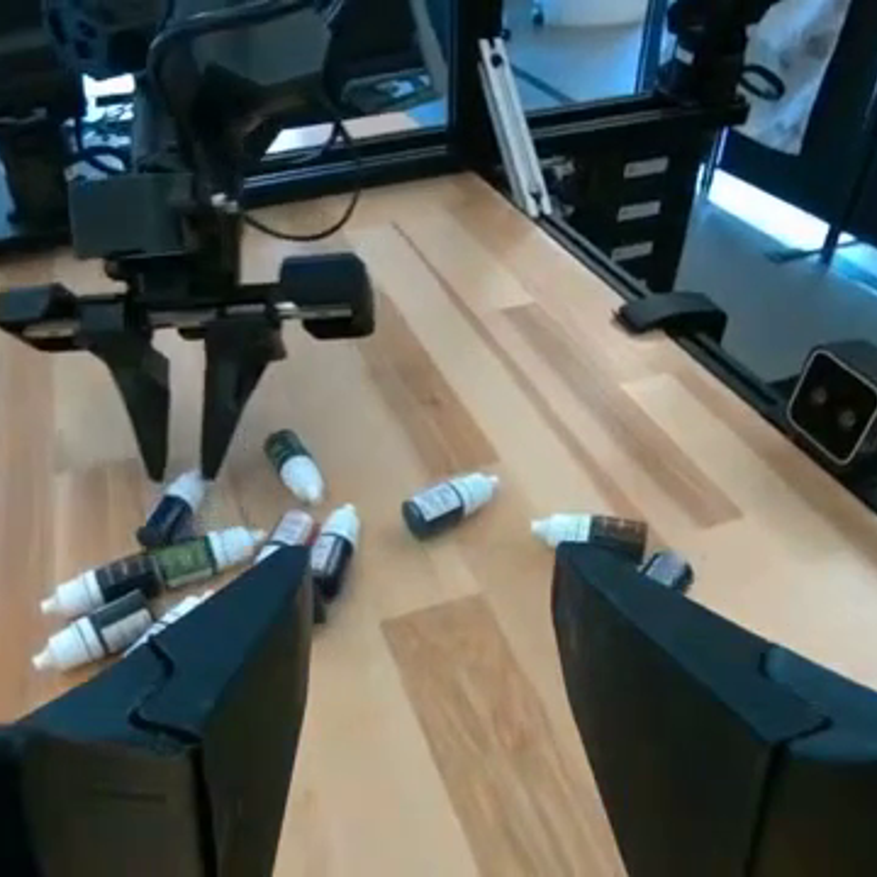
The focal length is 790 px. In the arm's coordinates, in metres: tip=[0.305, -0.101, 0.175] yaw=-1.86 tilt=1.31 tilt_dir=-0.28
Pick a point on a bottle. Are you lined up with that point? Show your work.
Bottle: at (444, 503)
Where the gripper would land, going straight down: below the image
Gap right in the image ≈ 0.017 m
Gap up in the image ≈ 0.199 m
Image right, in the arm's axes = (cos(yaw), sin(yaw)) = (cos(-1.86), sin(-1.86)) = (-0.285, -0.958)
Image up, in the arm's axes = (-sin(yaw), cos(yaw)) = (0.958, -0.285)
Move = gap right × image right + gap up × image up = 0.017 × (-0.285, -0.958) + 0.199 × (0.958, -0.285) = (0.186, -0.073) m
New position = tip + move = (0.305, -0.101) + (0.186, -0.073) = (0.491, -0.174) m
Distance to move = √(0.186² + (-0.073)²) = 0.200 m
Lined up (within 0.02 m)? 0.200 ≥ 0.02, so no
